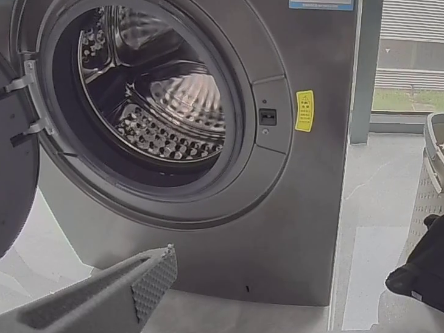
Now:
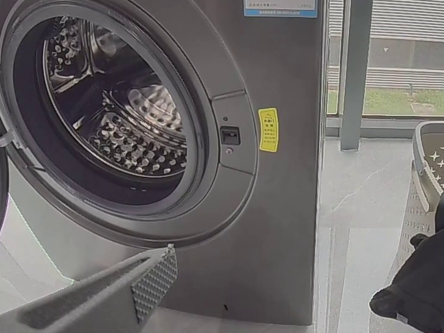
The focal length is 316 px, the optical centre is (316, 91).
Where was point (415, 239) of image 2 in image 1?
[427, 220]
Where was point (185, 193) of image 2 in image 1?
[219, 174]
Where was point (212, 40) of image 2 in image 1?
[258, 29]
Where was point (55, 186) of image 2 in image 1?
[85, 171]
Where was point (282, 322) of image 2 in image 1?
[300, 303]
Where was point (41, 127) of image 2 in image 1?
[74, 115]
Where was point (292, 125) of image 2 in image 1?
[326, 106]
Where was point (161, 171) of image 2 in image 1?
[184, 158]
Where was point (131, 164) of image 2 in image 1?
[156, 152]
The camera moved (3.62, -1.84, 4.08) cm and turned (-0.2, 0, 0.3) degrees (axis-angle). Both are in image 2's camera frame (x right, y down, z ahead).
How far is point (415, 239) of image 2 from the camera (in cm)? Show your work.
Same point in image 1: (427, 220)
Lens distortion: too large to triangulate
Depth ≈ 47.4 cm
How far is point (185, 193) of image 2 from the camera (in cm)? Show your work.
Same point in image 1: (219, 174)
Lens distortion: too large to triangulate
Depth ≈ 38.6 cm
